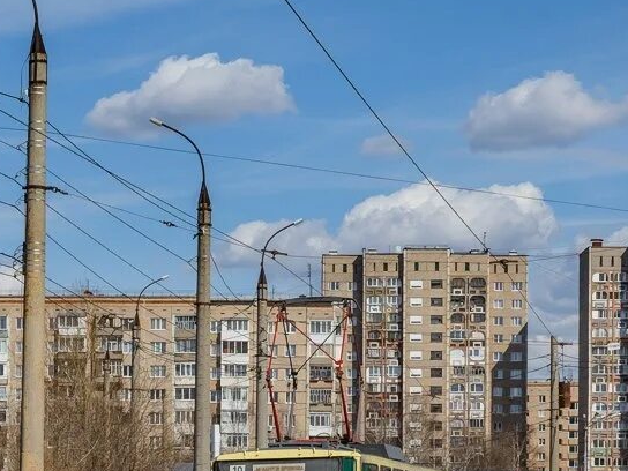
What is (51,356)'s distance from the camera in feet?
149

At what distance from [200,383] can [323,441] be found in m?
3.54

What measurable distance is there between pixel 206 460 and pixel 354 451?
4.83 meters

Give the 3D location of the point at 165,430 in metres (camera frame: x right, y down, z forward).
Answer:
(-4.07, 5.34, 43.05)

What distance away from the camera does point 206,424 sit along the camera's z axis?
92.6ft

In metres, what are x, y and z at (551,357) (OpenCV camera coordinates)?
(7.70, 3.97, 51.86)

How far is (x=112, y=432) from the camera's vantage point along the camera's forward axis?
36.5 meters

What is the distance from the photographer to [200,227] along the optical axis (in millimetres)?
29789

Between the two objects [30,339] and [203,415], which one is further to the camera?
[203,415]

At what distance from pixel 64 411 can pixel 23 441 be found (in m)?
17.5

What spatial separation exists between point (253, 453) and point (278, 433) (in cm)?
875

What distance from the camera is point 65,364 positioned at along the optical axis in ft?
137

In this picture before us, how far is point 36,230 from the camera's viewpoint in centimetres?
2208

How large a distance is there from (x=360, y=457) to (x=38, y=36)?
7.88 meters

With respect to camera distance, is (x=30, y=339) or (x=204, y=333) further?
(x=204, y=333)

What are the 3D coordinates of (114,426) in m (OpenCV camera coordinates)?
(-4.69, 4.50, 36.90)

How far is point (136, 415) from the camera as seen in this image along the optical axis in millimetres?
37960

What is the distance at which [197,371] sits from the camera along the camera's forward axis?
28327 mm

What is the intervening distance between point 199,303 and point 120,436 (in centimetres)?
879

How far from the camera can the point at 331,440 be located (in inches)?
993
